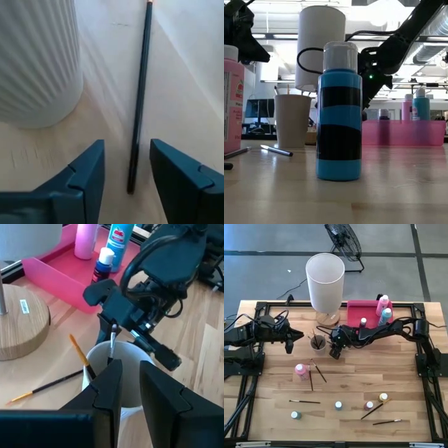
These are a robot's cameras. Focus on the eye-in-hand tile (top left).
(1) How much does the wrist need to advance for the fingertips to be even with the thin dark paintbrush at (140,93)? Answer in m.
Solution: 0.009
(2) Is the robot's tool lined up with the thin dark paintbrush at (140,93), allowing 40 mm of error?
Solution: Yes
